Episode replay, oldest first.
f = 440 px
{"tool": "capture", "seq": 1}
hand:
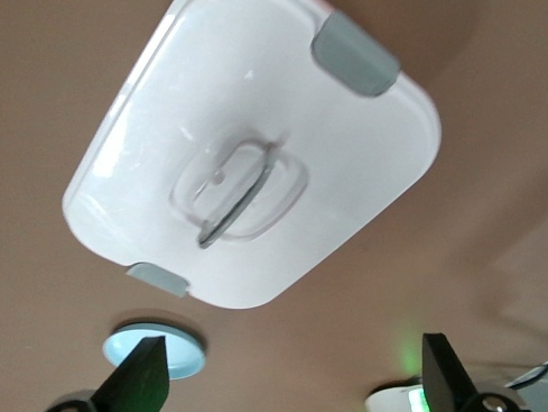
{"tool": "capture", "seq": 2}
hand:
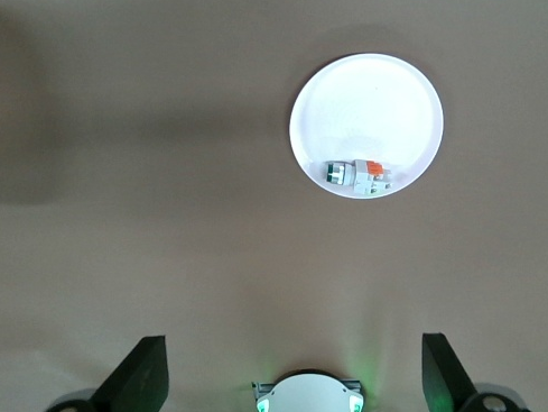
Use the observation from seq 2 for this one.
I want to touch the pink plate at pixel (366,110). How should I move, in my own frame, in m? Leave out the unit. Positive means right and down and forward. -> [0.067, -0.107, 0.377]
